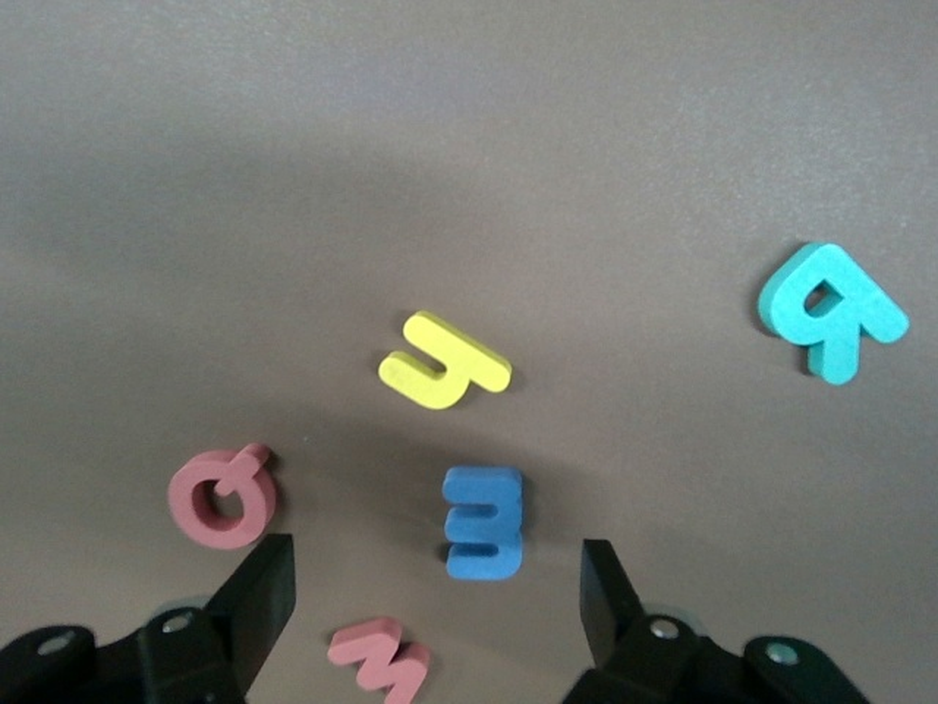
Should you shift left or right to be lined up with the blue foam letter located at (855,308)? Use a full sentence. Relative to the end effector, the blue foam letter located at (855,308) falls on the right.
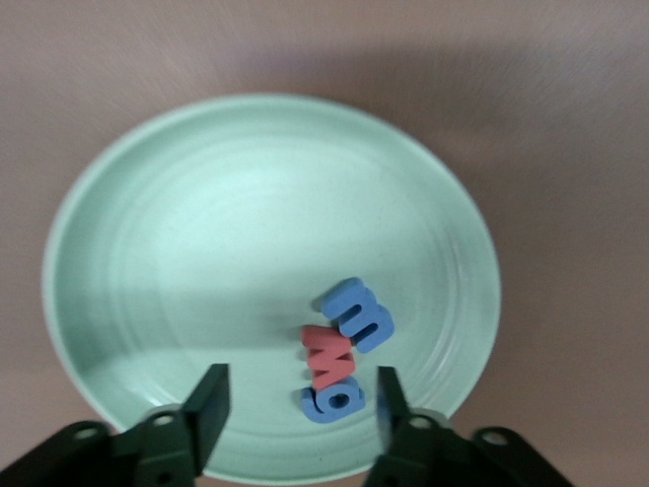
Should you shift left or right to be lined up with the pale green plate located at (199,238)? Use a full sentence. Relative to the end effector, the pale green plate located at (199,238) falls on the left.
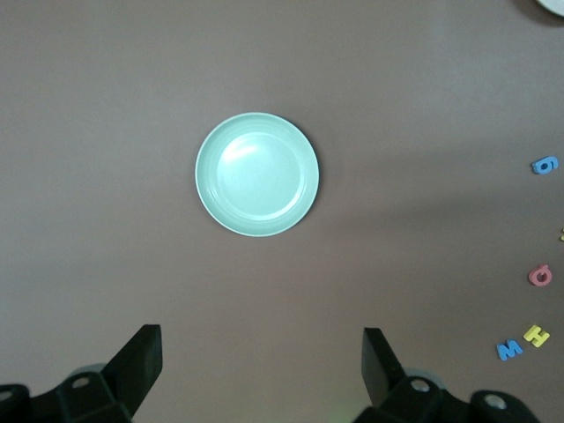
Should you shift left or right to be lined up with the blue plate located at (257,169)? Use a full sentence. Relative to the end effector, the blue plate located at (257,169) falls on the left.
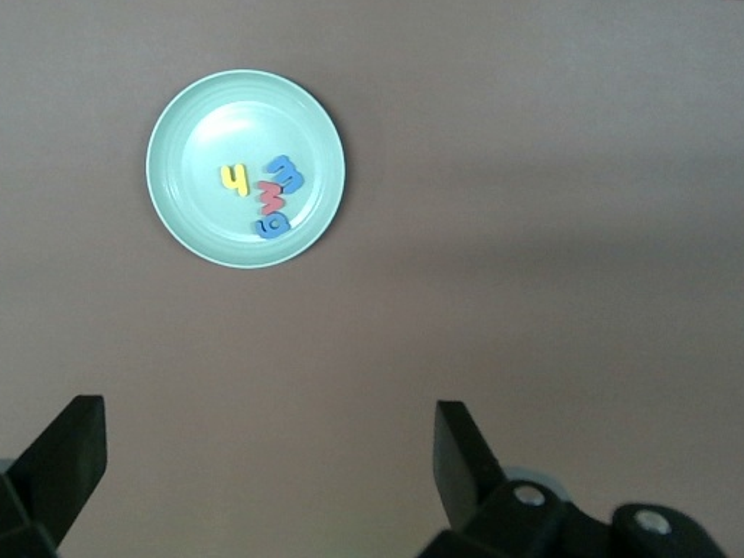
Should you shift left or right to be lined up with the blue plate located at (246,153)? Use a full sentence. Relative to the end effector, the blue plate located at (246,153) falls on the left.
